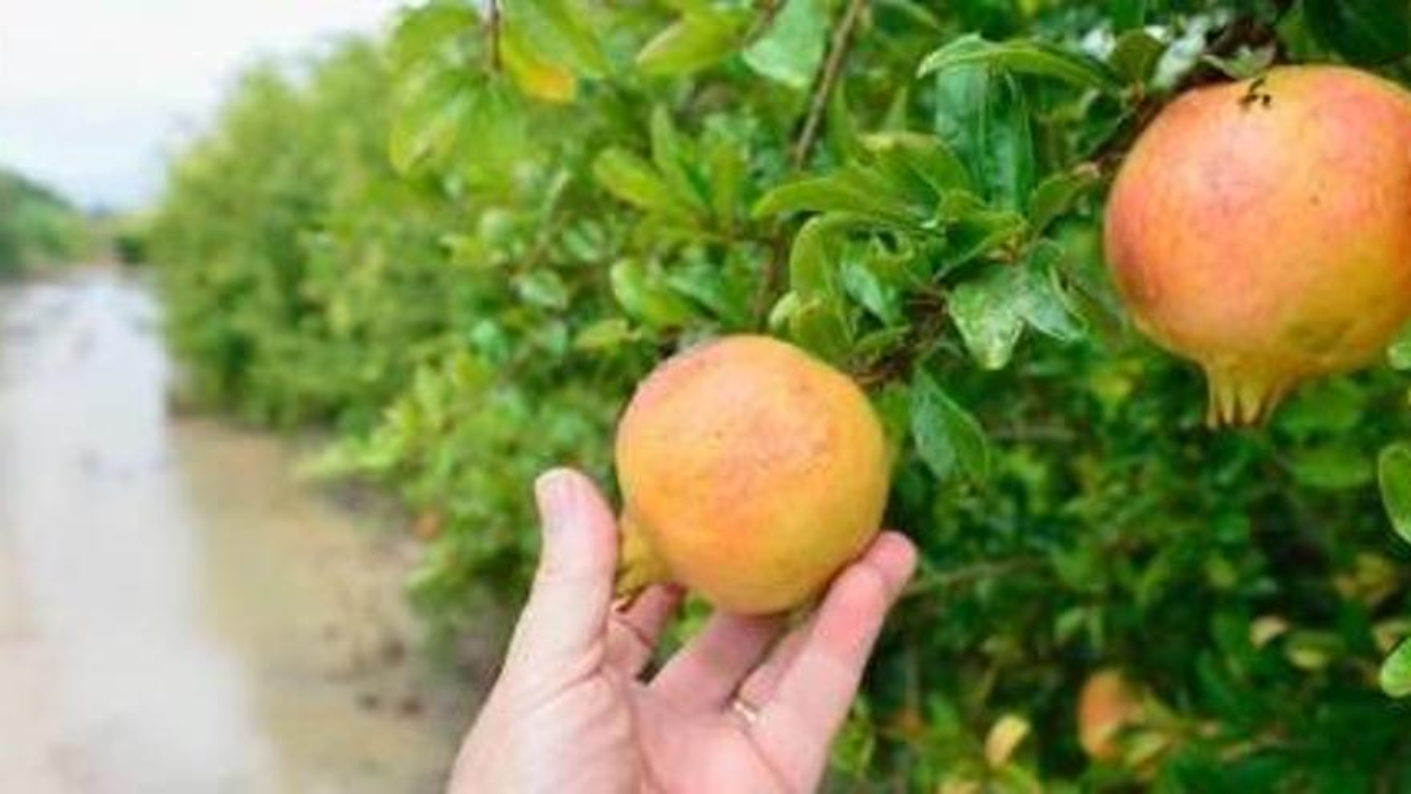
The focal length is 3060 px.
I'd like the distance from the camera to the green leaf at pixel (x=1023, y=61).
829 millimeters
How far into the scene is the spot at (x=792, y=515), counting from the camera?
857 millimeters
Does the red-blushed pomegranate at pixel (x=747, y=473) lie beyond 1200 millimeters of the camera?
no
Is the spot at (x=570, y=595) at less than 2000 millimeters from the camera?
yes
